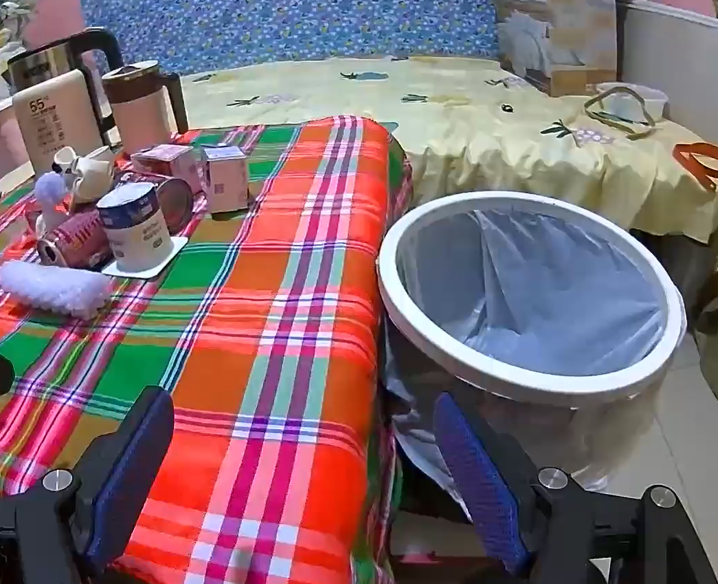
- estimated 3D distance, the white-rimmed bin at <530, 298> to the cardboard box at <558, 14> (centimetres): 109
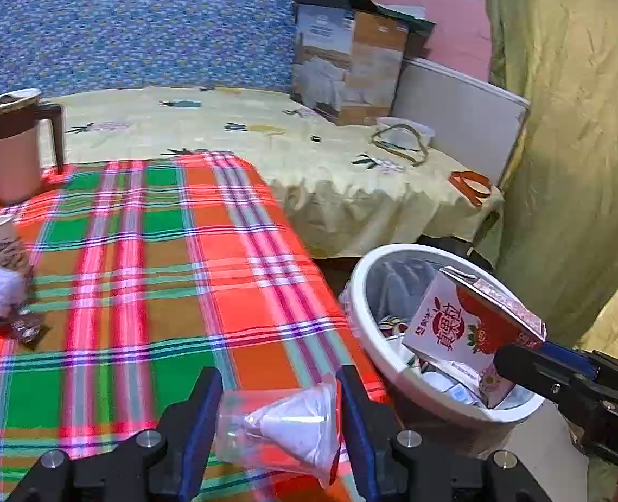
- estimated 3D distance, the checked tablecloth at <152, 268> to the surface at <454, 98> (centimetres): 129
